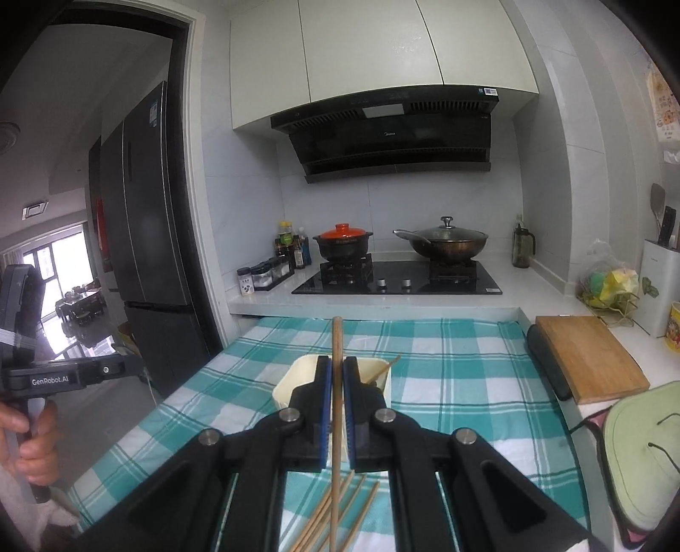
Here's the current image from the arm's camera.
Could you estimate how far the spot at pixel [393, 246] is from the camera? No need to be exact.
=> 127 centimeters
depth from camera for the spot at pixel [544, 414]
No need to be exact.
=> 33 centimeters
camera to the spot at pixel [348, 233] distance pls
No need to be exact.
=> 100 centimeters
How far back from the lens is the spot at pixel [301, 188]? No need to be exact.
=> 130 centimeters
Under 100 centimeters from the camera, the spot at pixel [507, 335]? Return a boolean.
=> True
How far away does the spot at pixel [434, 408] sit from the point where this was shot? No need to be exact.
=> 43 centimeters
